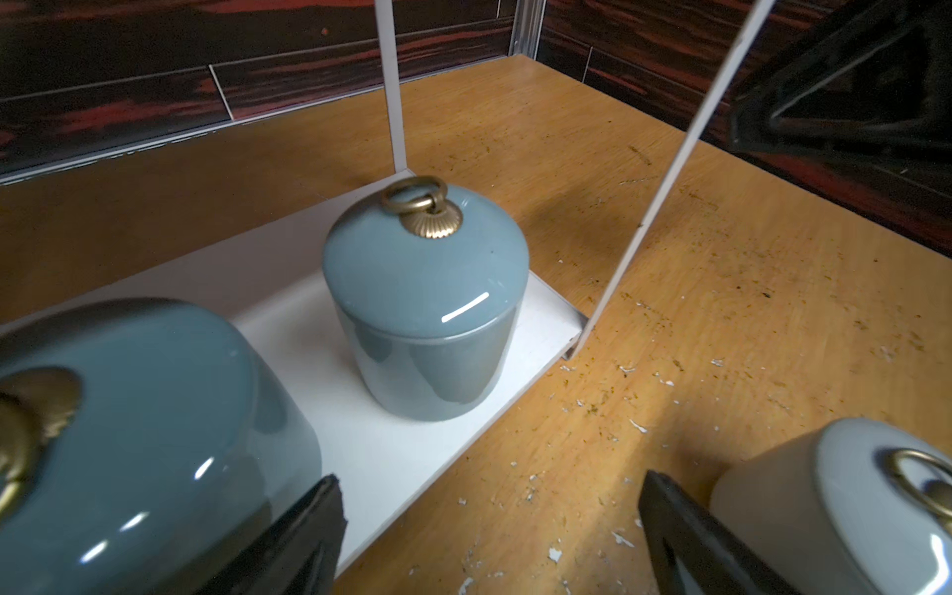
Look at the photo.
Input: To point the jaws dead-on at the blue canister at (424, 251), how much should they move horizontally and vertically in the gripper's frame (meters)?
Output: Move 0.020 m to the left and 0.053 m up.
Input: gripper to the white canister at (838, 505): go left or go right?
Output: Right, as far as I can tell.
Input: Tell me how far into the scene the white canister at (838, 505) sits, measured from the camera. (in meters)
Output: About 0.120 m from the camera.
